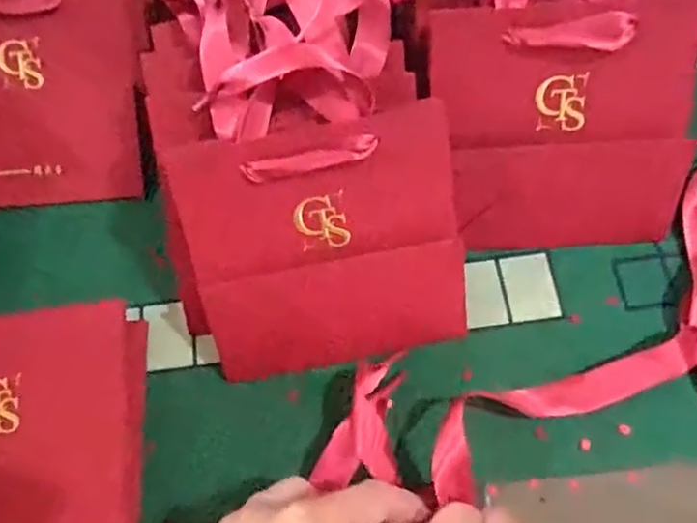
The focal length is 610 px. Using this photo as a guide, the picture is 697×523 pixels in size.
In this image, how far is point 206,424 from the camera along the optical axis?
346 mm

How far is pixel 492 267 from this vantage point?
0.373 m

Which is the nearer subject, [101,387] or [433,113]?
[433,113]

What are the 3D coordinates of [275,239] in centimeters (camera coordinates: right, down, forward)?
(-3.8, -1.2, 31.6)

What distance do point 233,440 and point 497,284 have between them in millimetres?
178

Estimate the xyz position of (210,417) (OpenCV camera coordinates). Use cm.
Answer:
(-7.9, 8.8, 34.8)

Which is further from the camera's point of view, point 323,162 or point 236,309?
point 236,309

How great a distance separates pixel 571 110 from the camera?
337 mm

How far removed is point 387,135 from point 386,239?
56mm

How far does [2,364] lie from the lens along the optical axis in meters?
0.337

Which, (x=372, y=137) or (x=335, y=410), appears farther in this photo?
(x=335, y=410)

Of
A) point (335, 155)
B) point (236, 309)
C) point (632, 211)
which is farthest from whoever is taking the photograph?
point (632, 211)

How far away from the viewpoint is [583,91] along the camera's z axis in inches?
13.07

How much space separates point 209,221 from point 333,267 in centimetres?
7.1

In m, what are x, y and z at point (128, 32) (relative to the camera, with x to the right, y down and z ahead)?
(-0.140, -0.145, 0.377)

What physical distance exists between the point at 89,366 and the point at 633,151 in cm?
33.0

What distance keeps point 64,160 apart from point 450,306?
0.852ft

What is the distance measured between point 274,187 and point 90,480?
7.32 inches

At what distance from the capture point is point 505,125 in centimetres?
33.7

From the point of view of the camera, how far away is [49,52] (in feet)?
1.220

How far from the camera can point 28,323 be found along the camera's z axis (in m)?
0.346

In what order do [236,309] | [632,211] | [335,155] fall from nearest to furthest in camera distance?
[335,155] → [236,309] → [632,211]

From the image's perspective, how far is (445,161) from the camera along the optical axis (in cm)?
30.9
